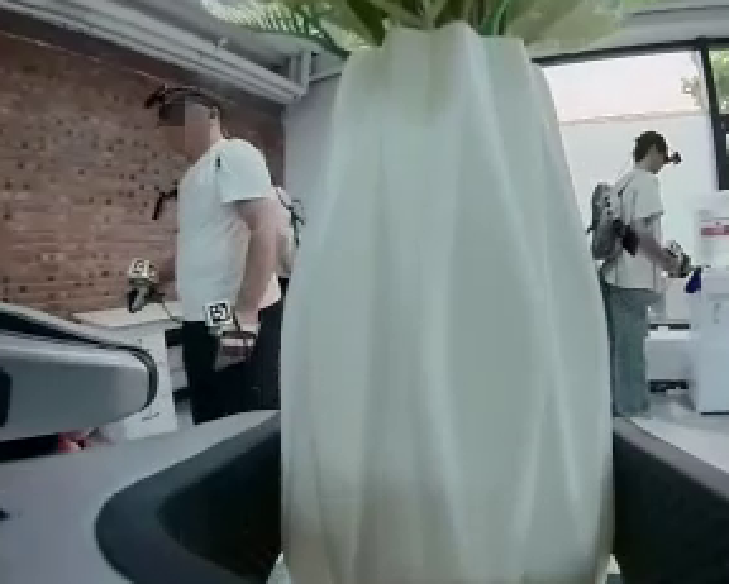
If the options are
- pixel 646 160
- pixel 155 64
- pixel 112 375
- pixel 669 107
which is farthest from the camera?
pixel 155 64

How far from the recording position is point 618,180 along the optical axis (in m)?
1.63

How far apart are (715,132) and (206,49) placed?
3659 mm

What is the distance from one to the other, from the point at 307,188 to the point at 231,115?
0.93 m

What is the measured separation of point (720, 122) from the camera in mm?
1729

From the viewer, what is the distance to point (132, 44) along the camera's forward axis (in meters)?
2.20

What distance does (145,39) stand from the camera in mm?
2149

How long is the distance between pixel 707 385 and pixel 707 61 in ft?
7.43

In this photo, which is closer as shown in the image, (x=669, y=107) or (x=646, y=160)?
(x=646, y=160)

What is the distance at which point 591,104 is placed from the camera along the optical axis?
227.7cm

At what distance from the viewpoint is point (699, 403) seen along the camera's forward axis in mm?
1659

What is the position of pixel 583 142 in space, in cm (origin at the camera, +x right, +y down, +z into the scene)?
(158.6, -109.6, 236.0)

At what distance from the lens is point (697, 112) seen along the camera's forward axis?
1.83m

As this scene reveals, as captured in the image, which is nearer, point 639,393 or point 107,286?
point 639,393

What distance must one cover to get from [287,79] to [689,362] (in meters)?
3.75

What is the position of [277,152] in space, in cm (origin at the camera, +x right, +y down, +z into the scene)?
(-86.6, -129.6, 355.2)

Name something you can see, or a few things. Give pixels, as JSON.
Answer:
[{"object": "white faceted vase", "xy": [444, 415]}]

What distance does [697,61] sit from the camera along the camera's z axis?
174.1 centimetres
